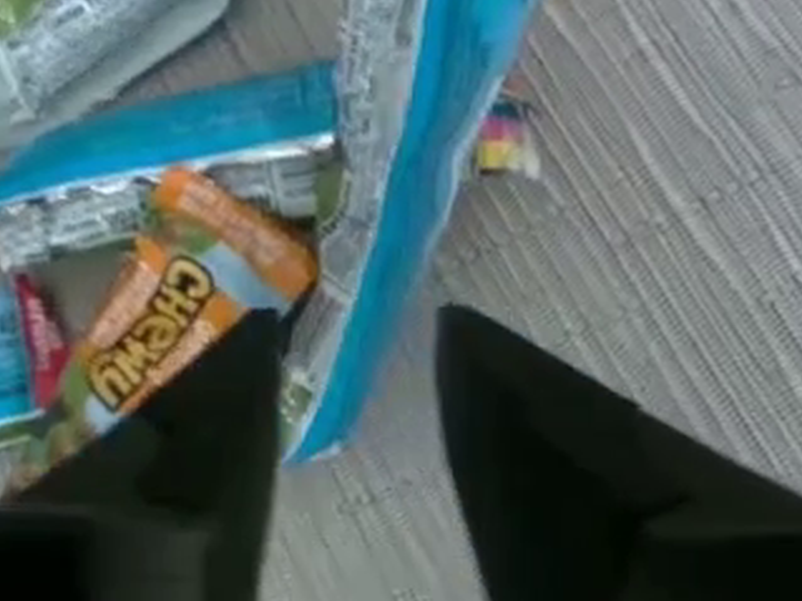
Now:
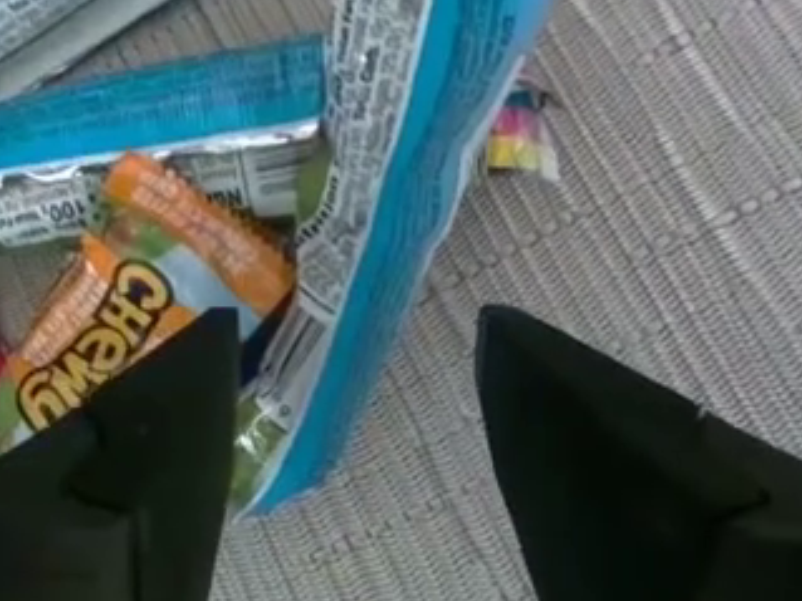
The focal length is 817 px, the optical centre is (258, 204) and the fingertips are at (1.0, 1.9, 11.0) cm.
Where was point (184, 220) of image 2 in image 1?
[222, 221]
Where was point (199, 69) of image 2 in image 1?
[231, 92]
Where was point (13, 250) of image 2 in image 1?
[77, 251]
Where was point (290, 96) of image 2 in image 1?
[309, 113]
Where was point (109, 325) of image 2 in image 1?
[162, 312]
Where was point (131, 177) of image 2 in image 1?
[177, 186]
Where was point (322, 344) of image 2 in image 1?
[341, 322]
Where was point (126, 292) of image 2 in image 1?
[175, 284]
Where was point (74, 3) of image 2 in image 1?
[121, 39]
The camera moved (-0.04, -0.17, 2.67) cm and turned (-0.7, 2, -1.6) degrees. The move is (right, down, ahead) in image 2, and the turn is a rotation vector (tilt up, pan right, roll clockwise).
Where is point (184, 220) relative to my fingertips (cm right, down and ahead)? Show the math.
In image 1: (222, 221)
Lens distortion: small
With the camera's turn undone = (222, 221) rotated by (0.7, -2, 1.6) degrees = (193, 210)
Parallax in y = 210 - 220 = -10 px
Pixels from centre = 210 - 204 = 6 px
Depth = (focal length * move down - pixels from centre * move ahead) / parallax = (817 * (-0.17) - 6 * 2.67) / (-10) = (-138.89 - 16.02) / (-10) = -154.91 / (-10) = 15.5 cm
Right of the camera = (x - centre x) * depth / focal length = (184 - 258) * 15.5 / 817 = -1.4 cm
Down from the camera = (y - centre y) * depth / focal length = (220 - 204) * 15.5 / 817 = 0.3 cm
From the fingertips = (right, down, depth) - fingertips = (-1.4, 0.3, 15.5) - (1.0, 1.9, 11.0) = (-2.4, -1.6, 4.5) cm
Between the fingers? no
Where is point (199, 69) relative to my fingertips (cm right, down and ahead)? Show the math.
In image 1: (231, 92)
Lens distortion: small
With the camera's turn undone = (231, 92) rotated by (0.7, -2, 1.6) degrees = (206, 81)
Parallax in y = 81 - 69 = 12 px
Pixels from centre = 81 - 204 = -123 px
Depth = (focal length * move down - pixels from centre * move ahead) / parallax = (817 * (-0.17) - (-123) * 2.67) / 12 = (-138.89 - (-328.41)) / 12 = 189.52 / 12 = 15.8 cm
Right of the camera = (x - centre x) * depth / focal length = (199 - 258) * 15.8 / 817 = -1.1 cm
Down from the camera = (y - centre y) * depth / focal length = (69 - 204) * 15.8 / 817 = -2.6 cm
From the fingertips = (right, down, depth) - fingertips = (-1.1, -2.6, 15.8) - (1.0, 1.9, 11.0) = (-2.1, -4.5, 4.8) cm
Between the fingers? no
